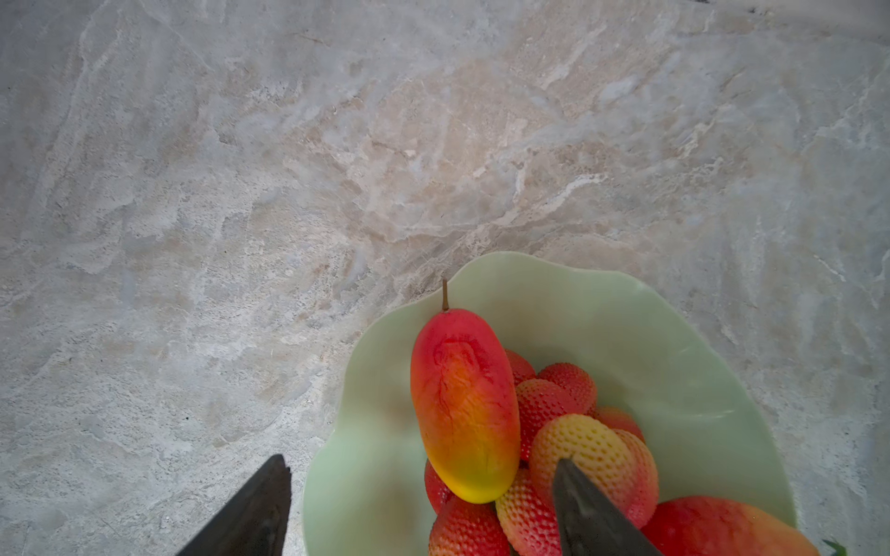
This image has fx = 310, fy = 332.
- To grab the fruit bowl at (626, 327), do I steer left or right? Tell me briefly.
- Right, judging by the image.
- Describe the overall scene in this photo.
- A pale green dish with a wavy rim sits on a grey and beige marbled surface, holding a pile of colourful fruit that may be artificial. There is a smooth red, orange and yellow fruit with a short stem, several bumpy red and yellow round ones, and another reddish fruit at the lower right. Two dark gripper fingers reach in from the bottom edge.
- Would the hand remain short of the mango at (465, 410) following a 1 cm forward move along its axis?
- yes
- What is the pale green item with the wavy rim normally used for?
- Holding or serving food
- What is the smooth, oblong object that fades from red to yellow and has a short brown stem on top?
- A mango, possibly artificial
